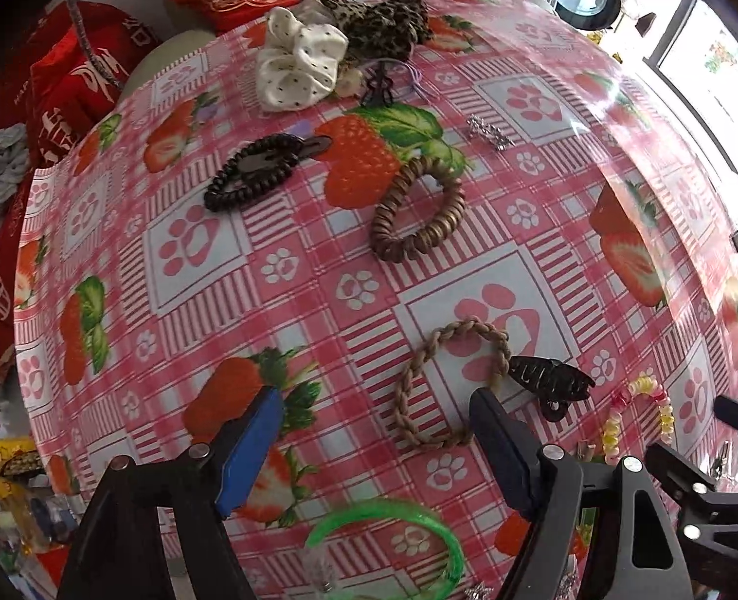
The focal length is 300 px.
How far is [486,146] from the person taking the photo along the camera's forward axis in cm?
15.4

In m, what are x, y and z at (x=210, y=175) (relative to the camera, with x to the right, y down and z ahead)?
(-0.103, -0.082, 0.164)

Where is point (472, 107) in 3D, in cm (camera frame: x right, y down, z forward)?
(6.8, -13.0, 16.3)

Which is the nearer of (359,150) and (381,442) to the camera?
(381,442)

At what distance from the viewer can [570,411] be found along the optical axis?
0.380 feet

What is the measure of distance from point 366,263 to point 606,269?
136 mm

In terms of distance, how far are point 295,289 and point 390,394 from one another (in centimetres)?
6.6

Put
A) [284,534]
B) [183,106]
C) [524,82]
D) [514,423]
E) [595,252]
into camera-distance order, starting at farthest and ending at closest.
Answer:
[183,106]
[524,82]
[595,252]
[284,534]
[514,423]

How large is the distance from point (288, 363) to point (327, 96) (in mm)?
174

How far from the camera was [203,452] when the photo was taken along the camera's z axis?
0.069m

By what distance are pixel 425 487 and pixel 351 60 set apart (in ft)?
0.894

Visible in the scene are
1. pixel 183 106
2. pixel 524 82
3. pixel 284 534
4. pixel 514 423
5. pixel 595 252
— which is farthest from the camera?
pixel 183 106

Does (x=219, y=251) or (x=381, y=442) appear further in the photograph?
(x=219, y=251)

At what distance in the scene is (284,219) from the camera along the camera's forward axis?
0.150m

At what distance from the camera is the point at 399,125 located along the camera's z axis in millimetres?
161

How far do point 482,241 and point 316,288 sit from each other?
0.275 ft

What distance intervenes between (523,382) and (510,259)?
60mm

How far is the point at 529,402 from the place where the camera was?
119 millimetres

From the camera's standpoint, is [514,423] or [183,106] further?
[183,106]

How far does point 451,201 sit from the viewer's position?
5.26 inches

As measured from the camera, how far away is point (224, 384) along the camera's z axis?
0.132m

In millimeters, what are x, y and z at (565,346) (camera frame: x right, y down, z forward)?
(96, 22, 124)

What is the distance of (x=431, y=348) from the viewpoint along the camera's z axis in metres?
0.127
